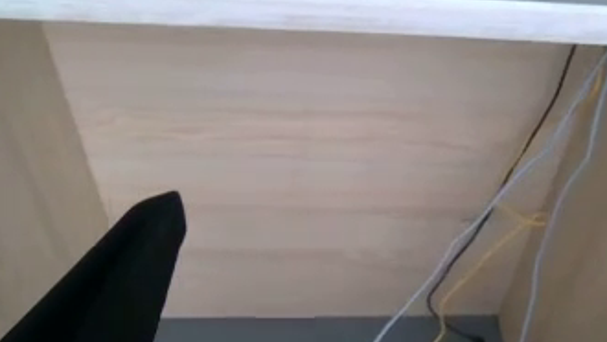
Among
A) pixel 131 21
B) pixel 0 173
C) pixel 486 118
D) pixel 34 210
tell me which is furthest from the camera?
pixel 486 118

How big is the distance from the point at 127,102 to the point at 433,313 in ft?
2.296

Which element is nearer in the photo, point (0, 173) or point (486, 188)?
point (0, 173)

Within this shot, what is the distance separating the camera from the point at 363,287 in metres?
1.168

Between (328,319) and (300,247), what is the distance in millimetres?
218

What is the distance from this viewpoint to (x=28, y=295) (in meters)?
0.761

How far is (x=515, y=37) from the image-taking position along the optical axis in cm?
24.0

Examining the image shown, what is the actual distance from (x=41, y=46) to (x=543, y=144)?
2.292 feet

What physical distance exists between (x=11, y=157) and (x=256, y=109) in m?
0.316

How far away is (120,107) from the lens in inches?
35.66

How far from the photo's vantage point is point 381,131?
0.921m

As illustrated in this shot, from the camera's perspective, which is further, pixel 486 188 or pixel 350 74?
pixel 486 188

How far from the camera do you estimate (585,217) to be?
85.9 centimetres

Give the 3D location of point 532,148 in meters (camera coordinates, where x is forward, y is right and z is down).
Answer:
(0.914, 0.352, -0.035)

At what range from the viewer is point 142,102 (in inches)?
35.44

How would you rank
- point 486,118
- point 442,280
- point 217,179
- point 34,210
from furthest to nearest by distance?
point 442,280 → point 217,179 → point 486,118 → point 34,210

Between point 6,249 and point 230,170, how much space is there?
13.78 inches

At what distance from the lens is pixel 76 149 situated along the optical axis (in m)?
0.930

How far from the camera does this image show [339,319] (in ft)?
4.018

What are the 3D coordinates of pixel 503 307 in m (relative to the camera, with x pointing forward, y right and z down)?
(1.185, 0.404, 0.276)

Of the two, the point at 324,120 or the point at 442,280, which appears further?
the point at 442,280

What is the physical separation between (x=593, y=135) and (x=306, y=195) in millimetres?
447

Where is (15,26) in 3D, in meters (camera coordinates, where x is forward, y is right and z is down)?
(0.765, -0.325, -0.162)
